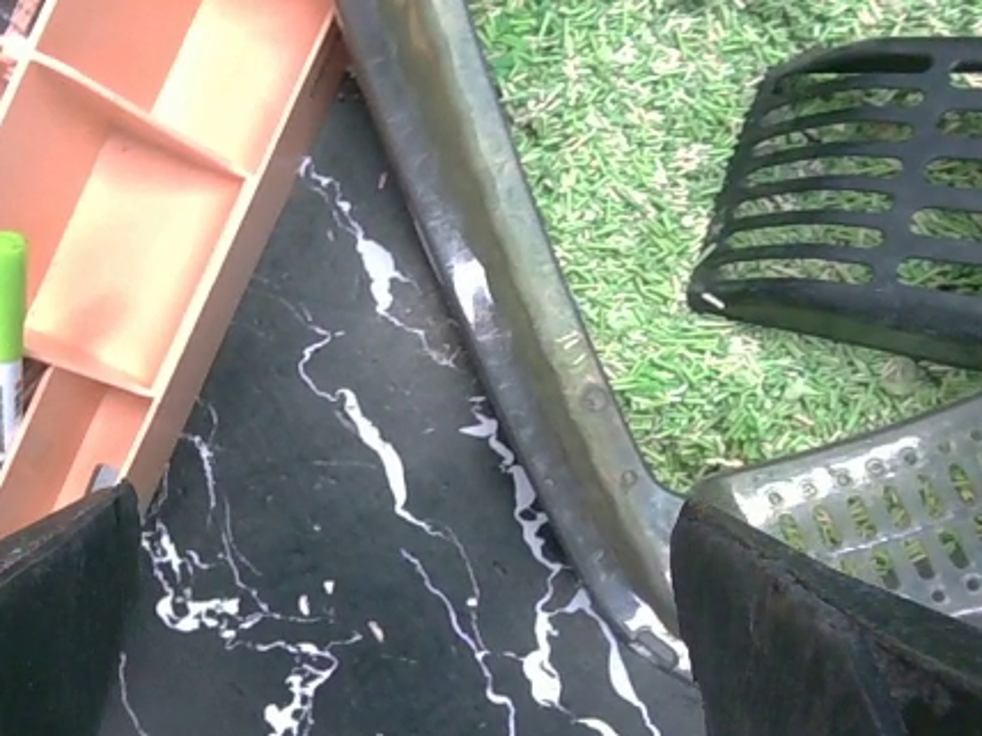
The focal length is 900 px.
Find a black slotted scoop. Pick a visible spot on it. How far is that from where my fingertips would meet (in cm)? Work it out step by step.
Where the fingertips would meet: pixel (394, 514), depth ≈ 14.9 cm
Black slotted scoop: pixel (923, 200), depth ≈ 26.0 cm
Ahead = object depth - fingertip depth = 26.0 - 14.9 = 11.1 cm
Right of the fingertips ≈ 15.3 cm
Down from the fingertips ≈ -7.7 cm
Distance = √(ahead² + right² + down²) = √(11.1² + 15.3² + (-7.7)²) = 20.4 cm
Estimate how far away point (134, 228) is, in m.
0.312
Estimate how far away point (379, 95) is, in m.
0.263
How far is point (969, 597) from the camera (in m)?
0.249
